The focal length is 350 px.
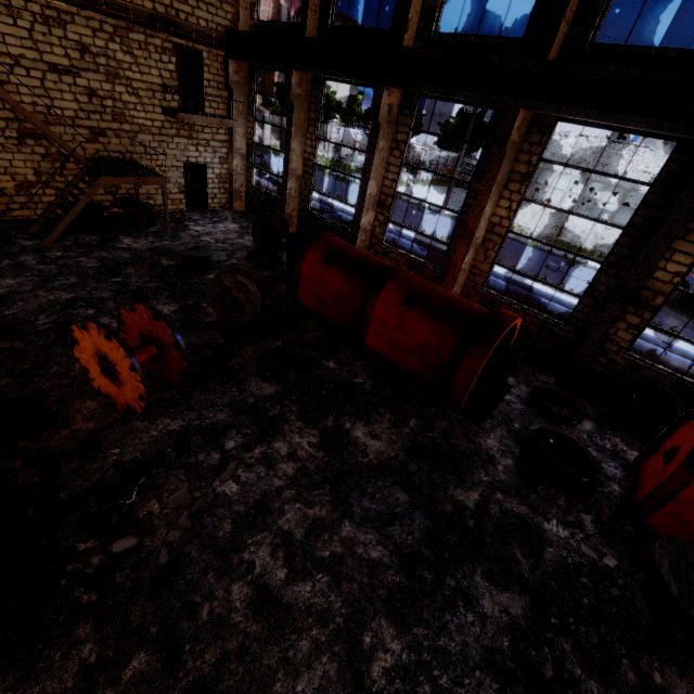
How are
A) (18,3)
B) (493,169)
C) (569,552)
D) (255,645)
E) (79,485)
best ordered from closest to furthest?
(255,645) → (79,485) → (569,552) → (493,169) → (18,3)

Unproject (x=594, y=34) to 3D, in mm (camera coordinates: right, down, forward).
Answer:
(6008, -7586, 8414)

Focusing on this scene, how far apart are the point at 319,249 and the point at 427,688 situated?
9.88m

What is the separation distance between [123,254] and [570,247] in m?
31.5

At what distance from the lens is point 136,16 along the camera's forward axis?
1272cm

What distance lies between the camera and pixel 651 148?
976 inches

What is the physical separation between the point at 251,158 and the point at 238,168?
853 millimetres

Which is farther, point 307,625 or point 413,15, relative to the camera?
point 413,15

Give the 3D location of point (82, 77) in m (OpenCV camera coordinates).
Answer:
(-9.55, -9.75, 12.55)

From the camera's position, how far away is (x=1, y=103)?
1147 cm

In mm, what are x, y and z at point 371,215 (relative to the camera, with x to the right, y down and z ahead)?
(978, -5280, 13906)

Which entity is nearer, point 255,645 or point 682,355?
point 255,645

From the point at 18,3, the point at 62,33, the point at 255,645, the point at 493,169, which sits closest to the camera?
the point at 255,645

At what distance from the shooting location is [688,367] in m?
11.6

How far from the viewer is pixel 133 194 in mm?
15547

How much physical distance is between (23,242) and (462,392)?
48.6 feet

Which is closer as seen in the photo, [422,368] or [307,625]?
[307,625]

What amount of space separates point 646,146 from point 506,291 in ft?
71.1

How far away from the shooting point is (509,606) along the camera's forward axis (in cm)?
525

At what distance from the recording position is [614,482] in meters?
7.72

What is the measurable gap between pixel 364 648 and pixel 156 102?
1915 centimetres

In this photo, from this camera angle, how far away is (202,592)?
464 centimetres

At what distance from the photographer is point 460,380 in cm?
825
